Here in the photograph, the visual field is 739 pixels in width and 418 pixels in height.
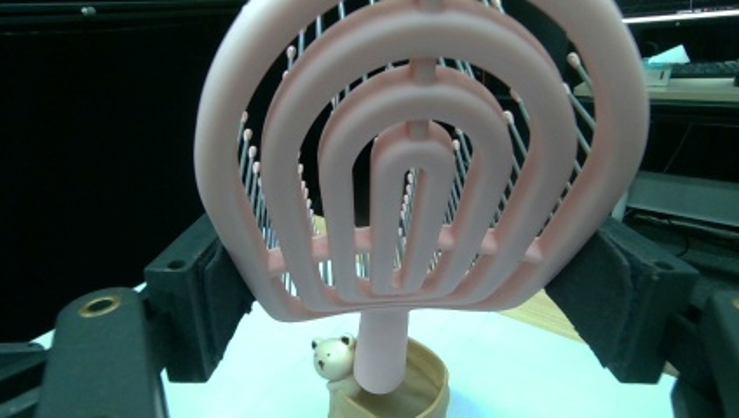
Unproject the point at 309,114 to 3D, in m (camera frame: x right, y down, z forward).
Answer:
(-0.010, -0.015, 0.061)

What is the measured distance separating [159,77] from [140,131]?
5.72 inches

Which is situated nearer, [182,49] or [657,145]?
[182,49]

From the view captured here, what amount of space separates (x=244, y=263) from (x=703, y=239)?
2179 mm

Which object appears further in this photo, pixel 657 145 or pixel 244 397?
pixel 657 145

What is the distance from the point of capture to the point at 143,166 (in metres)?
0.966

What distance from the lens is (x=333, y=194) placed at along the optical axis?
70 millimetres

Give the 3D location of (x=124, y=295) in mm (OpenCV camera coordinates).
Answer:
(-43, 15, 67)

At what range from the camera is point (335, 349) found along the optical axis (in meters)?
0.230

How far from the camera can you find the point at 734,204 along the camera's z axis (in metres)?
1.251

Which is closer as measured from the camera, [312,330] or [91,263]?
[312,330]

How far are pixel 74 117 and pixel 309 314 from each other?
3.288 ft

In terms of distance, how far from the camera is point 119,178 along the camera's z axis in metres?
0.930

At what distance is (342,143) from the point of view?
0.064 m

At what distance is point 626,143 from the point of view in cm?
6.3

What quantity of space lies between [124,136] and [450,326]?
3.010 ft

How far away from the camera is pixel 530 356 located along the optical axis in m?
0.335
